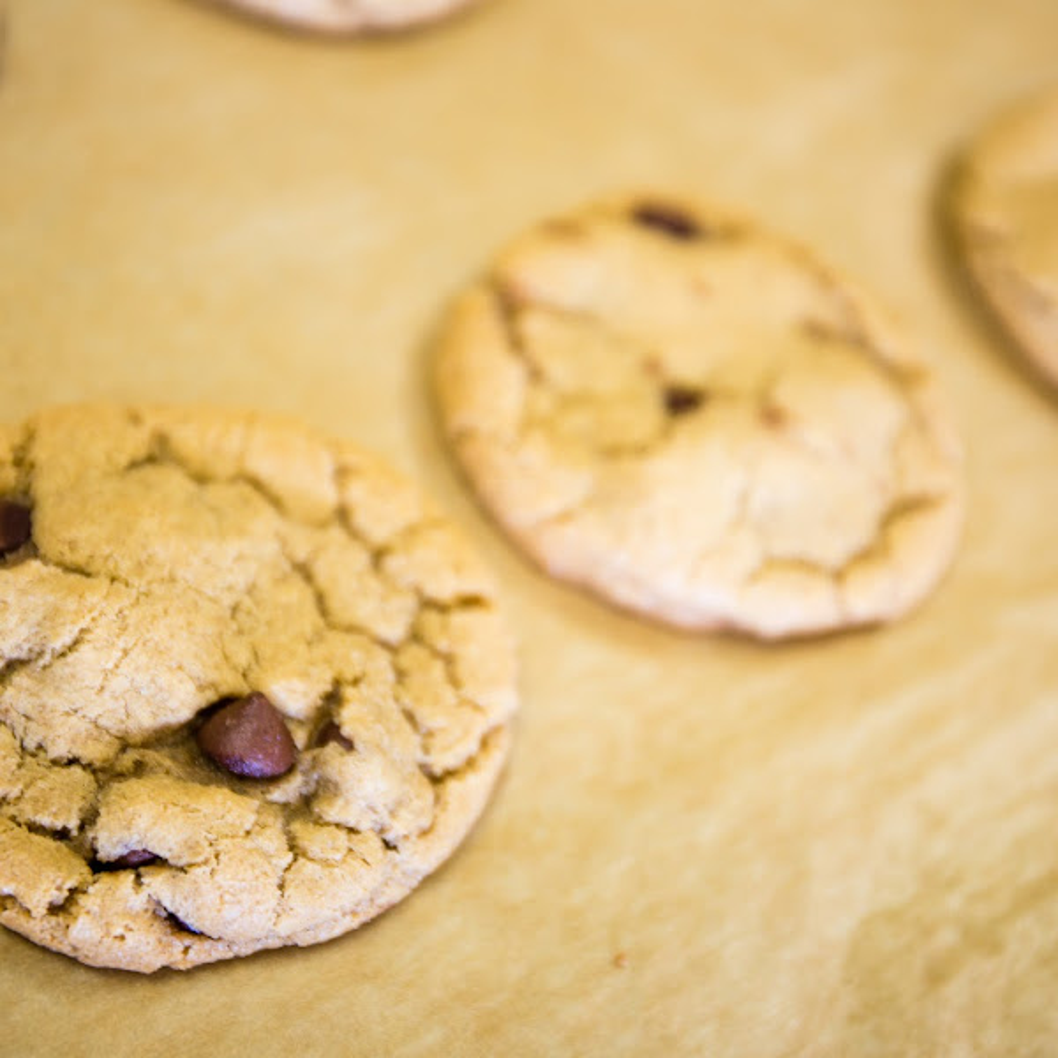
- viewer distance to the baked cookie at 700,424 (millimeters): 237
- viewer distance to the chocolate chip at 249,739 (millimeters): 193
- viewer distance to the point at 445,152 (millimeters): 266
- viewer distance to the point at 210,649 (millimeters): 199
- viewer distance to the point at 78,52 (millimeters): 254
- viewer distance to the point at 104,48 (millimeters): 256
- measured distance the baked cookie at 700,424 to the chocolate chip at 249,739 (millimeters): 76
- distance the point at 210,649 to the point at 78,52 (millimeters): 100
